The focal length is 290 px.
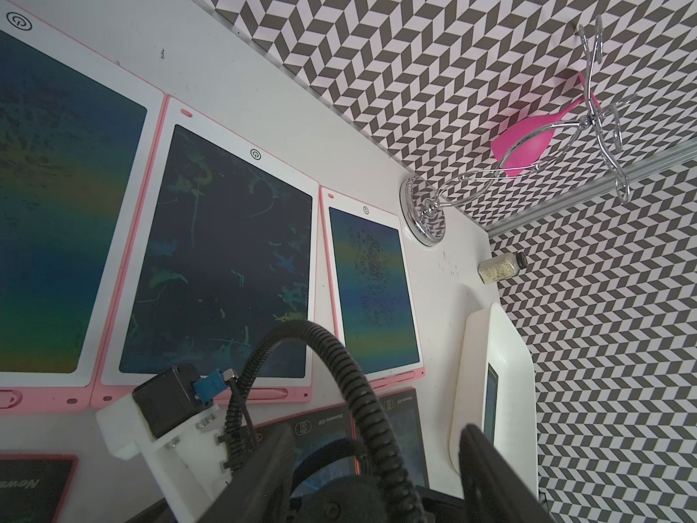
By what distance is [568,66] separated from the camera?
51.5cm

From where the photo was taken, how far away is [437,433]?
0.48m

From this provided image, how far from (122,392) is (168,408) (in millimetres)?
95

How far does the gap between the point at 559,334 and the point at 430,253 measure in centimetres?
47.3

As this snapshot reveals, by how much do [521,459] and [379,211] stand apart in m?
0.56

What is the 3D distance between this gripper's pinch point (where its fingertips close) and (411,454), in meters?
0.41

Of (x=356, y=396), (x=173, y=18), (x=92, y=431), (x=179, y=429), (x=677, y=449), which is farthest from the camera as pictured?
(x=677, y=449)

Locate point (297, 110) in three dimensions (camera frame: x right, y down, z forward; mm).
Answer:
(-77, -215, 464)

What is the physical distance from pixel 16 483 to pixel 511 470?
0.946 feet

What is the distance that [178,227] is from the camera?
0.30m

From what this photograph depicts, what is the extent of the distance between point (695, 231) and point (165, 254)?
3.361ft

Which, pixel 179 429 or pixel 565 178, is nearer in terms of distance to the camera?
pixel 179 429

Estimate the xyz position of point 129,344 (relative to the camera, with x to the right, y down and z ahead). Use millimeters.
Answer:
(-180, 65, 244)

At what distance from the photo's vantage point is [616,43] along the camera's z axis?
1.585 ft

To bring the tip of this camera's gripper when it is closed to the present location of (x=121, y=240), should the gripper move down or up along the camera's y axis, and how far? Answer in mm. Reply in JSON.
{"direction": "up", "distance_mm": 72}

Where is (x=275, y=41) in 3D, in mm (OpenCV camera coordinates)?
(-108, -305, 456)

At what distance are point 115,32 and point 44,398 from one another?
1.056 feet

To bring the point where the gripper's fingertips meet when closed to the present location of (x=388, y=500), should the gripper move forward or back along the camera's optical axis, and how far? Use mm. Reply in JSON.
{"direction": "back", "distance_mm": 22}

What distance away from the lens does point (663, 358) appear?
628 millimetres

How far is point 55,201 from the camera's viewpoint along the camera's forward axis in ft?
0.79

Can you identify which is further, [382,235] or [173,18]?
[382,235]

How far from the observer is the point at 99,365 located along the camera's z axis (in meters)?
0.23

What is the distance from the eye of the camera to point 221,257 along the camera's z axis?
318 millimetres

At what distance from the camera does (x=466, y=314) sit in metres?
0.68

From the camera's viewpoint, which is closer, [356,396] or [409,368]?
[356,396]

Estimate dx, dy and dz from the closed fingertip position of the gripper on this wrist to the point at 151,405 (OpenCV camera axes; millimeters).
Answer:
(-119, 25, 79)

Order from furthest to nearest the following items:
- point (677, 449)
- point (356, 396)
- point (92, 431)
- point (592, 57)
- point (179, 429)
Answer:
point (677, 449) > point (592, 57) > point (92, 431) > point (179, 429) > point (356, 396)
